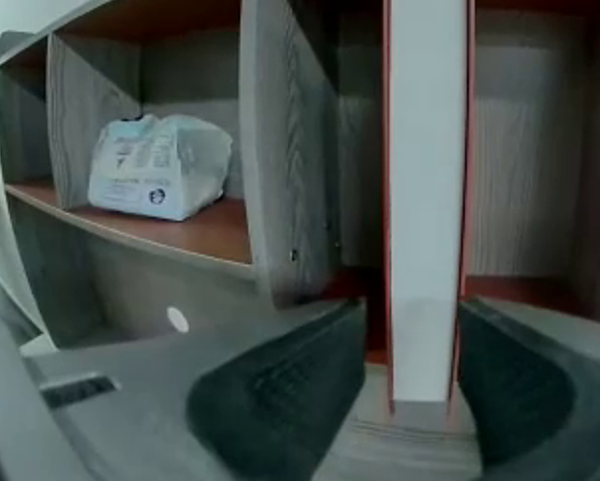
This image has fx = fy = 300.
[request] The tall red-covered book seen at (426,152) or the white plastic packet seen at (155,167): which one is farther away from the camera?
[reply] white plastic packet
[request] The spot at (509,6) or the spot at (448,173): which one is farther away from the camera?
[reply] spot at (509,6)
[request] The spot at (438,52) or the spot at (300,247): which one is farther away from the camera?
[reply] spot at (300,247)
[request] The spot at (197,80) or the spot at (485,86): which one is farther away from the camera?
[reply] spot at (197,80)
[request] camera to the spot at (597,98) distance pls
Measure in cm. Digits only.
[reply] 13.9
[request] From the tall red-covered book seen at (426,152), how far is the white plastic packet seen at (155,167)? Measure in cm. Digits only.
[reply] 27.3
[request] Estimate, in the real 3D scene, the distance from the spot at (597,98) to the spot at (448,173). Measure in cm. Digits only.
[reply] 19.0
